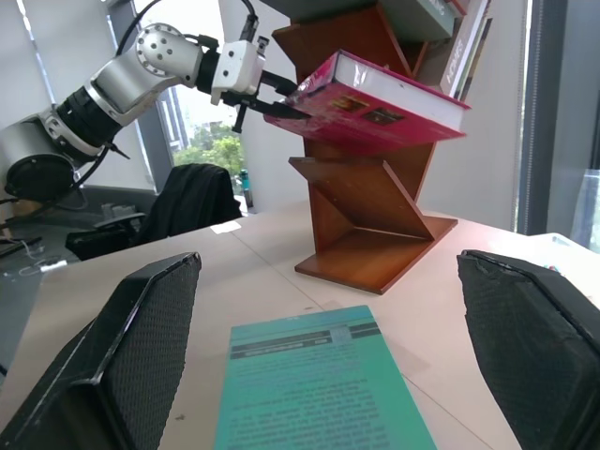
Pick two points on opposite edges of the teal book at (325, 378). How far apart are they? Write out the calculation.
Actual size ≈ 16.6 cm
Edge pixels: (225, 378), (402, 378)
Size in pixels = 402 − 225 = 177 px
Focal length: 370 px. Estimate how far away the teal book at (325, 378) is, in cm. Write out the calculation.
Depth = focal length × actual size ÷ size in pixels = 370 × 16.6 ÷ 177 = 34.7 cm
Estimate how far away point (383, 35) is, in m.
0.427
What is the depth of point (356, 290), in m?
0.509
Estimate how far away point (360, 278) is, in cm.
51.9
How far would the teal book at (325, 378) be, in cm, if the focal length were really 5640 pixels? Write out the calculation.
Depth = focal length × actual size ÷ size in pixels = 5640 × 16.6 ÷ 177 = 528.9 cm
